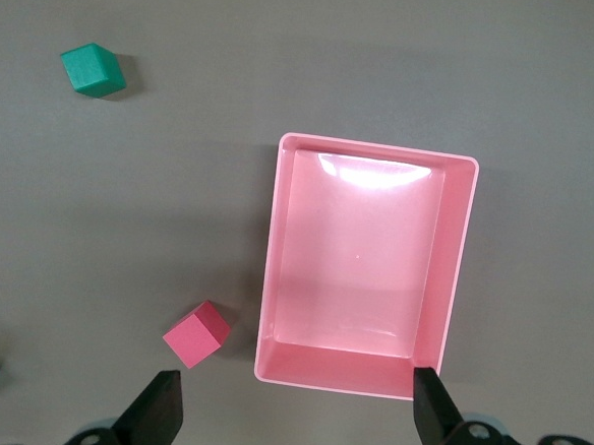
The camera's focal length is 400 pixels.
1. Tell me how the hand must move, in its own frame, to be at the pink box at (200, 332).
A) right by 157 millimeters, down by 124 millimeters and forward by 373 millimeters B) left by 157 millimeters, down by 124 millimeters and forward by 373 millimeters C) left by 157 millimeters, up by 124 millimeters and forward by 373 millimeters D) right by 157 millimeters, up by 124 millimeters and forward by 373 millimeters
B)
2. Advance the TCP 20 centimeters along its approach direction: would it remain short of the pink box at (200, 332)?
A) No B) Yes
B)
